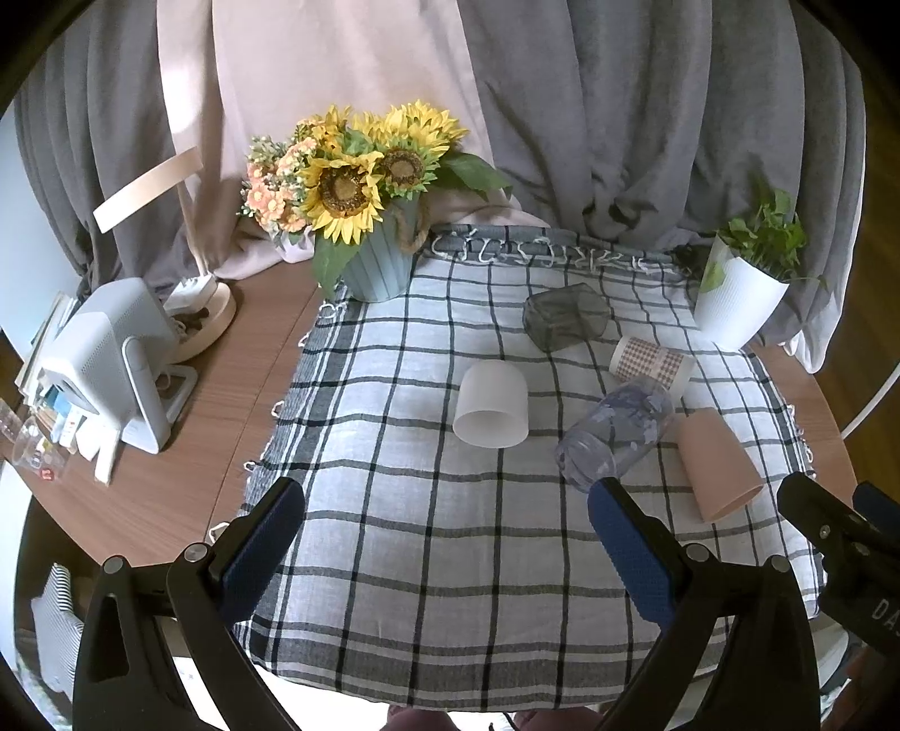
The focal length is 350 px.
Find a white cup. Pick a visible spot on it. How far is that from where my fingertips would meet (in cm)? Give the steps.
Where the fingertips would meet: at (445, 471), depth: about 13.1 cm
White cup: at (492, 407), depth: about 28.7 cm
Forward = object depth - fingertip depth = 28.7 - 13.1 = 15.6 cm
Right of the fingertips: about 3.9 cm
Down from the fingertips: about -1.3 cm
Straight-line distance = sqrt(forward^2 + right^2 + down^2) = sqrt(15.6^2 + 3.9^2 + (-1.3)^2) = 16.1 cm
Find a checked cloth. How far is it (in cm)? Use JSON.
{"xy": [445, 572], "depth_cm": 25.7}
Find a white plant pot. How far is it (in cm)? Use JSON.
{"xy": [732, 310], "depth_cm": 36.6}
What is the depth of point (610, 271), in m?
0.516
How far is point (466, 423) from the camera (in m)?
0.306
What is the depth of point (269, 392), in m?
0.389
